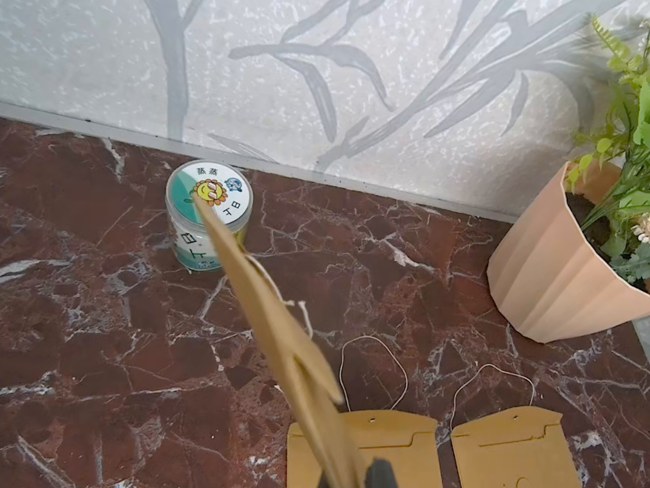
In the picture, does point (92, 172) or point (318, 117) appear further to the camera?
point (318, 117)

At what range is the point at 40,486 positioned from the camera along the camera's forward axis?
0.344 metres

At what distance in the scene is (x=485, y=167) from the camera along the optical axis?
638 millimetres

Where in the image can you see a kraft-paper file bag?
(277,324)

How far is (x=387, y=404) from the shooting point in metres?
0.460

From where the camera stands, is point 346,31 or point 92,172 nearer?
point 346,31

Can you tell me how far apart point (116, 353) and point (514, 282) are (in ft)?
1.566

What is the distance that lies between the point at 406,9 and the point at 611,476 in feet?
1.963

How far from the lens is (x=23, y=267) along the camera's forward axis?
0.426 m

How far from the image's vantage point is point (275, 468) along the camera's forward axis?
395 millimetres

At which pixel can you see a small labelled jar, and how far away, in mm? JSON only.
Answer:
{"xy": [232, 202], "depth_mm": 431}

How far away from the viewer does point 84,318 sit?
41.8 cm

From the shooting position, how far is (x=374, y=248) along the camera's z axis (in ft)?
1.865

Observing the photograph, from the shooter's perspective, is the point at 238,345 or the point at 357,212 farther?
the point at 357,212

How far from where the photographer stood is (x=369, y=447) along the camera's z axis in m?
0.424

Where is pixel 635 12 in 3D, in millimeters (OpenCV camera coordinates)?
(360, -251, 447)

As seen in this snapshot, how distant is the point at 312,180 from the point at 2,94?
1.270 ft

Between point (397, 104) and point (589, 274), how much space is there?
0.309 m

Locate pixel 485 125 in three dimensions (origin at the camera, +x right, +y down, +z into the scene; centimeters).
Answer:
(23.4, -16.0, 57.5)
